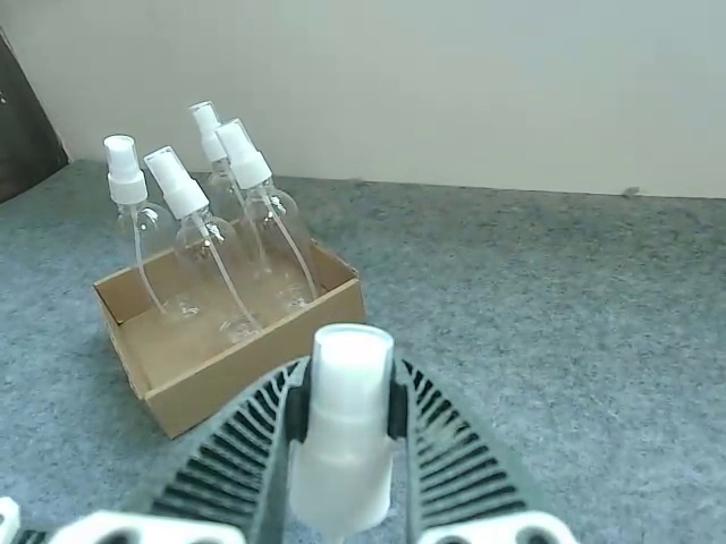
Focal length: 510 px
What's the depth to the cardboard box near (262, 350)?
I'd estimate 32.2 cm.
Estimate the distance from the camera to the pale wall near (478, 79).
That's 44.4 cm.
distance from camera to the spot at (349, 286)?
I'd say 34.2 cm.
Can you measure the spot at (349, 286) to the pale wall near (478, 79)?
Around 22.9 cm.
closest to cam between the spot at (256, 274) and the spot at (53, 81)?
The spot at (256, 274), it seems.
